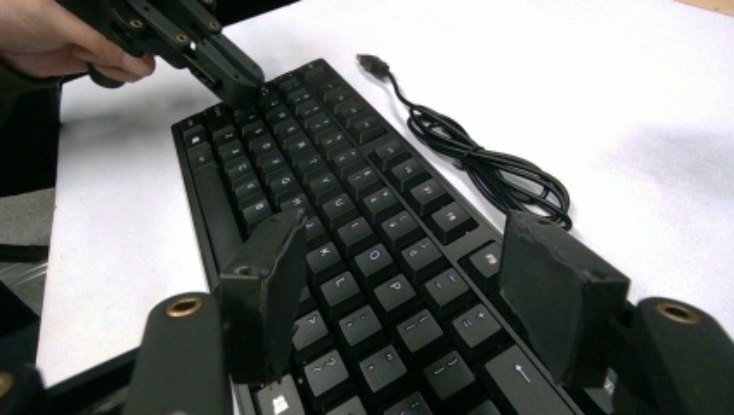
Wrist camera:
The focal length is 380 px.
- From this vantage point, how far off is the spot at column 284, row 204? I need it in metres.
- 0.201 meters
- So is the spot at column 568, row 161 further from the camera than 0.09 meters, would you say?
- yep
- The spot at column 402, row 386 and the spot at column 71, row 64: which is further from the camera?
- the spot at column 71, row 64
